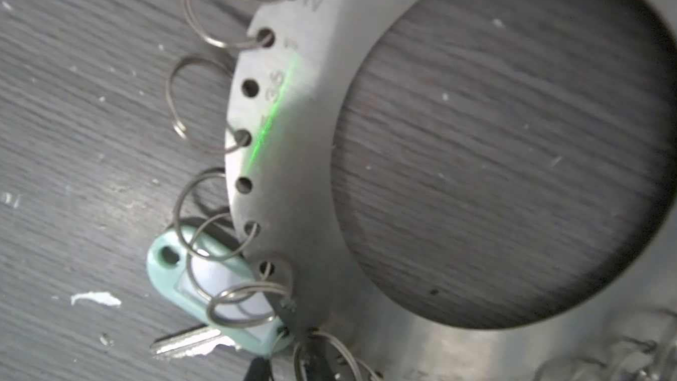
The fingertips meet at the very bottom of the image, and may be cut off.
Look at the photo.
fingertips to the silver key at (197, 339) under 5 cm? Yes or no?
yes
